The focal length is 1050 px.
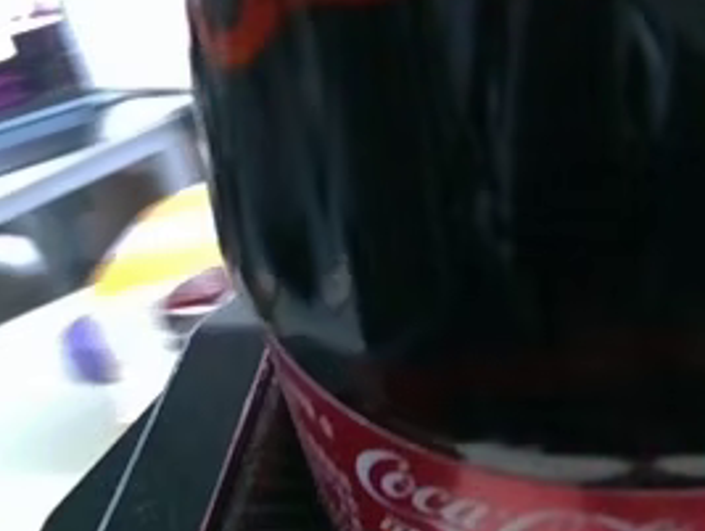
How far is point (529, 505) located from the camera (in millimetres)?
54

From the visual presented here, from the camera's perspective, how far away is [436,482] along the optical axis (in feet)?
0.185

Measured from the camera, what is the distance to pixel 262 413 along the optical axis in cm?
6.8

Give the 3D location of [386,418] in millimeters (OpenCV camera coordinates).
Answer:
(2, 8, 57)

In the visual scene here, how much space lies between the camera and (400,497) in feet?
0.193

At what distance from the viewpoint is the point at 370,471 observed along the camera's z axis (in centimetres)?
6.0

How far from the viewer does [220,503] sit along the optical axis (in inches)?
2.47

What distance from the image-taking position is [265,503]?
66 millimetres

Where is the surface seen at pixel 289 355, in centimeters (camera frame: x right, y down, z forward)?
(-0.3, 0.5, 6.1)

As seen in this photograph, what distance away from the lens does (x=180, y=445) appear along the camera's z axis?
0.067m

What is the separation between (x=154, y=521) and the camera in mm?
62
